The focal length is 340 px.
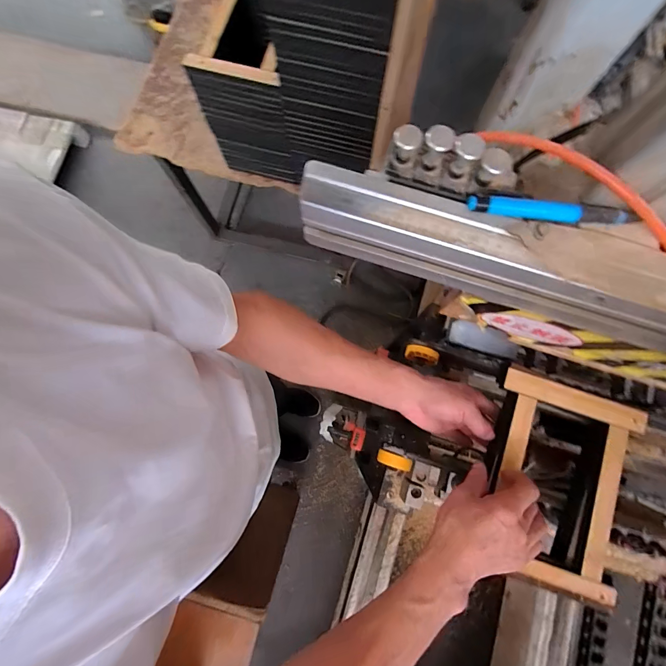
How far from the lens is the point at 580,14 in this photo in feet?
1.846

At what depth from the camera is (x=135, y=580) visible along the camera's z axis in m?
0.207

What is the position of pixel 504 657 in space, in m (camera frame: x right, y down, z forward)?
(0.597, 1.133, 1.179)

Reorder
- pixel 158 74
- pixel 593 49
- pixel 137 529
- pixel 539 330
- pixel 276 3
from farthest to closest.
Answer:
pixel 158 74 → pixel 593 49 → pixel 276 3 → pixel 539 330 → pixel 137 529

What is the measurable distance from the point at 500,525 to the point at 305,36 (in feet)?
2.306

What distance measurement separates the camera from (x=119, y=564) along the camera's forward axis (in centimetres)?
19.4

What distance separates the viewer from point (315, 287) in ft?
5.382

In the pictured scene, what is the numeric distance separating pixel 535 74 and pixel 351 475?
1.397 m

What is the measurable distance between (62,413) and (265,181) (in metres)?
0.882

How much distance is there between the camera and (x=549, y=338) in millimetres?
378

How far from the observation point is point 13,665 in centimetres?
14.6

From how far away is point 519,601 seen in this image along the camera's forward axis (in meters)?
1.264

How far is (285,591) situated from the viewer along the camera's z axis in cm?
130.6

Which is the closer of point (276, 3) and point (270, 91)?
point (276, 3)

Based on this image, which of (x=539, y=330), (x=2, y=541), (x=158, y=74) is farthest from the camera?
(x=158, y=74)

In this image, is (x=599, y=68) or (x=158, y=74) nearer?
(x=599, y=68)

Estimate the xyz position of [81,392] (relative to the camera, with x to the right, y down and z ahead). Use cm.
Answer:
(-13.5, 3.2, 18.1)

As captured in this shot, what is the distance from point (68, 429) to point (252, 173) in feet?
2.904

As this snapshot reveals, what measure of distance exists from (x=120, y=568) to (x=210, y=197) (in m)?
1.593

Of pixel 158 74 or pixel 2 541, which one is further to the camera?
pixel 158 74

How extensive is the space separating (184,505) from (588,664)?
5.651ft

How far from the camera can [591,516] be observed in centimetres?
41.7

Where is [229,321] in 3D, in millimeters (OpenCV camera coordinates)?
(-103, -12, 337)
